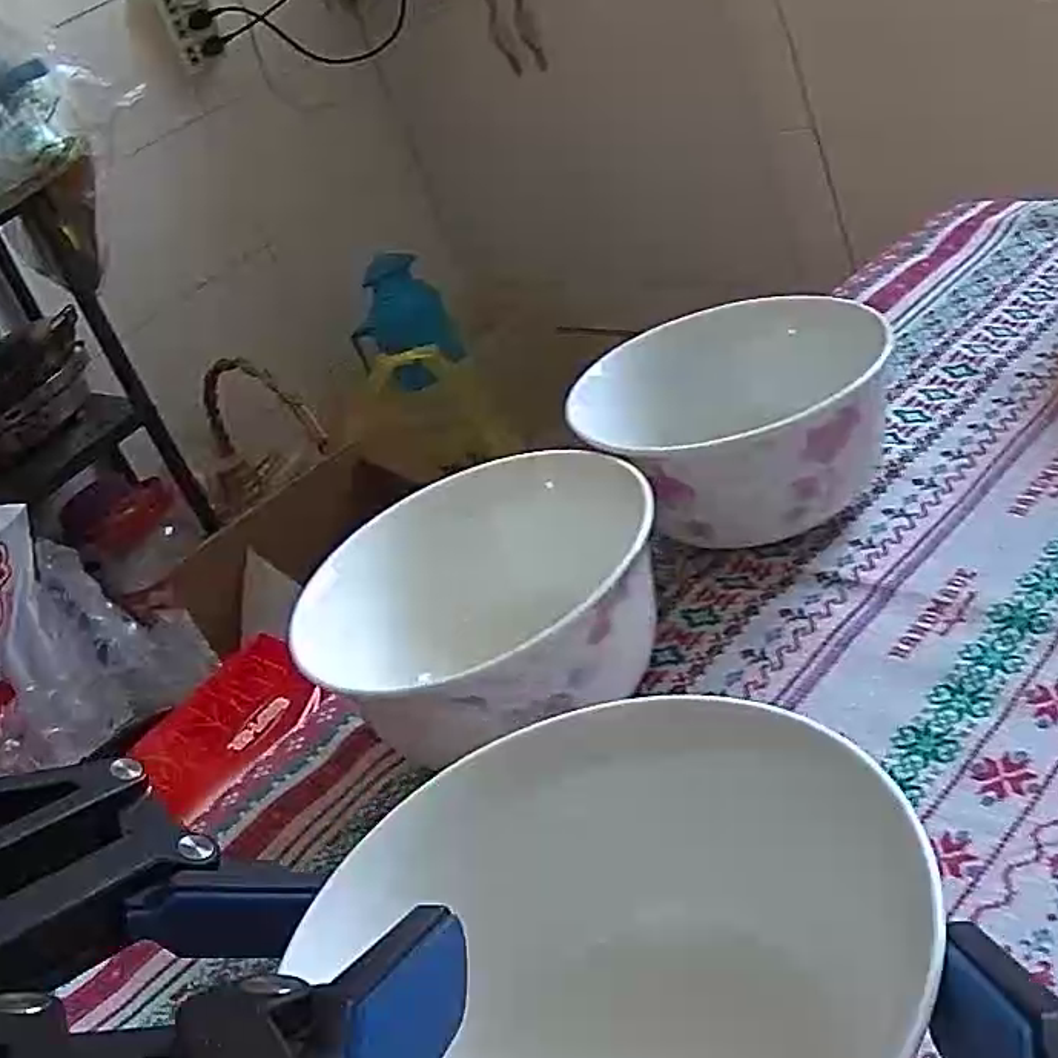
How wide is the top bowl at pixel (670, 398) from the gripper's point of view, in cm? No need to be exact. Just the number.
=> 8
